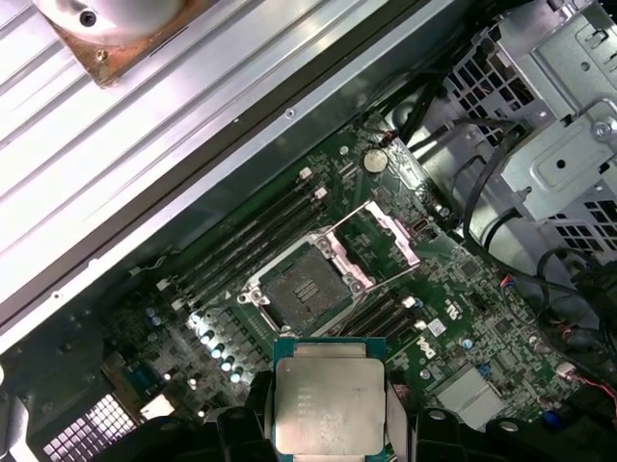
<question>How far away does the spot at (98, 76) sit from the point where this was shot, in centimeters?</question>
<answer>33.7 cm.</answer>
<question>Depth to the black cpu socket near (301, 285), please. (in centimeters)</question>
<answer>32.6 cm, roughly.</answer>
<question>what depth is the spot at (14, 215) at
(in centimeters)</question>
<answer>Approximately 34.6 cm.</answer>
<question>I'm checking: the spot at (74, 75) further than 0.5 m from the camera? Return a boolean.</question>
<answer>false</answer>
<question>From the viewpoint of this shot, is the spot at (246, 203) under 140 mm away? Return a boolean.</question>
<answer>false</answer>
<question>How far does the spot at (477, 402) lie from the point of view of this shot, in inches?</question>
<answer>That's 12.6 in.</answer>
